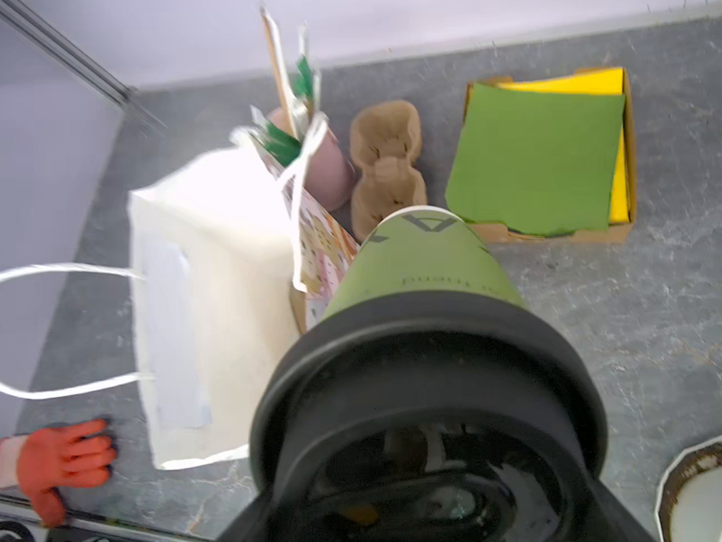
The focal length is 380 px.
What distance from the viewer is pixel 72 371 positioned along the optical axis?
0.722 meters

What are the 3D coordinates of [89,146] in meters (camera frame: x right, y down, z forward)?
(-0.543, -0.238, 0.906)

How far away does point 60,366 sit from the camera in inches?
29.02

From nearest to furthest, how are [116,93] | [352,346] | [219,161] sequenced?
[352,346], [219,161], [116,93]

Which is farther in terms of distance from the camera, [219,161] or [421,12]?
[421,12]

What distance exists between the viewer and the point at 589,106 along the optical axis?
44.5 centimetres

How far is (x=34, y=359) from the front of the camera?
0.757m

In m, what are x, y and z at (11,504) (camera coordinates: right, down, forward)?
(-0.522, 0.337, 0.685)

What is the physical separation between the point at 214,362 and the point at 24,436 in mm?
540

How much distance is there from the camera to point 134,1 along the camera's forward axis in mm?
731

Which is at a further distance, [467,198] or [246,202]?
[467,198]

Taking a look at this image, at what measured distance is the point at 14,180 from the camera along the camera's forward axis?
2.636ft

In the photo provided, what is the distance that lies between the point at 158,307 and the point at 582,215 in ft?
1.417

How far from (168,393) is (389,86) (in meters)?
0.534

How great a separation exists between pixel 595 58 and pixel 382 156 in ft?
1.125

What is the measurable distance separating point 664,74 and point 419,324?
62.5 cm

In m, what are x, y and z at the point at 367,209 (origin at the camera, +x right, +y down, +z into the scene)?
(0.015, -0.081, 0.539)

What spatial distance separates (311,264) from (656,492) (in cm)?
41.0

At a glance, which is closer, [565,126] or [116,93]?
[565,126]

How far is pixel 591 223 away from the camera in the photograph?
39.3cm

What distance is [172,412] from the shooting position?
12.15 inches

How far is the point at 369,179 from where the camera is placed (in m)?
0.538

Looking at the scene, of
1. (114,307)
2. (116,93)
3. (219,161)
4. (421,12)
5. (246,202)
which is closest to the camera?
(219,161)
